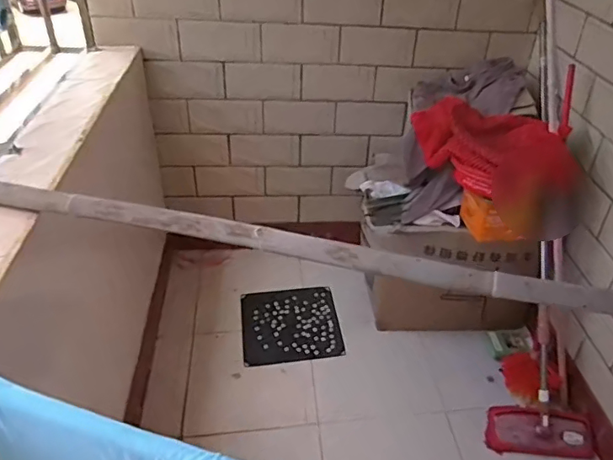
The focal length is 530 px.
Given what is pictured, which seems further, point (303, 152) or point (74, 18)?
point (303, 152)

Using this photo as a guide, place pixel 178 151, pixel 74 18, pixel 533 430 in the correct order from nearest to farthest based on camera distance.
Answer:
1. pixel 533 430
2. pixel 74 18
3. pixel 178 151

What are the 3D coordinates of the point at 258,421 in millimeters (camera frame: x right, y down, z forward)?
(-141, 565, 1577)

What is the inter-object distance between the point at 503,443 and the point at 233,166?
4.212ft

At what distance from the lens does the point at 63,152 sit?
3.772ft

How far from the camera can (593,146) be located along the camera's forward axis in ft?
4.733

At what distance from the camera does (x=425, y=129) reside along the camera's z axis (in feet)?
5.227

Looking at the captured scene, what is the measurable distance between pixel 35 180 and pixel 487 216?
114.1 centimetres

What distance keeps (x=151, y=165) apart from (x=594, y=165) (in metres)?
1.463

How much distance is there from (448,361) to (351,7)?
1193mm

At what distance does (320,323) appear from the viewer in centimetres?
188.2

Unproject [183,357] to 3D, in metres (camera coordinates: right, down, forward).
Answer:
(-0.401, 0.421, 1.779)

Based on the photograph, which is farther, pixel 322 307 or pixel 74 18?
pixel 322 307

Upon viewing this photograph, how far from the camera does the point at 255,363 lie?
175.3 cm

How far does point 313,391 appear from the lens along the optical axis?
5.337 ft

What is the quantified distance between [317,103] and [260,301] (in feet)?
2.425

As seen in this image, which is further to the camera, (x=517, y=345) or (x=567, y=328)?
(x=517, y=345)

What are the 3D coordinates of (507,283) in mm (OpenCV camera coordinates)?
(295, 78, 753)

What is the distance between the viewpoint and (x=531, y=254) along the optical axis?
156.7 centimetres

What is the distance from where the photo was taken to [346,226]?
205.9 centimetres

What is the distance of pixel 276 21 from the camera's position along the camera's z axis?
168.6 centimetres

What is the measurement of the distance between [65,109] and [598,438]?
1.631 m

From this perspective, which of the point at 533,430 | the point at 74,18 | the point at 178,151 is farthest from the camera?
the point at 178,151
